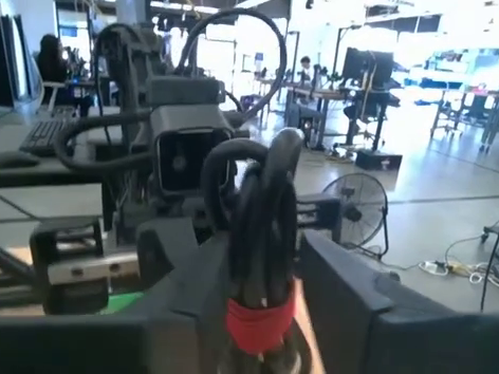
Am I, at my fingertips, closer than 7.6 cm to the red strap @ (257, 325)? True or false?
True.
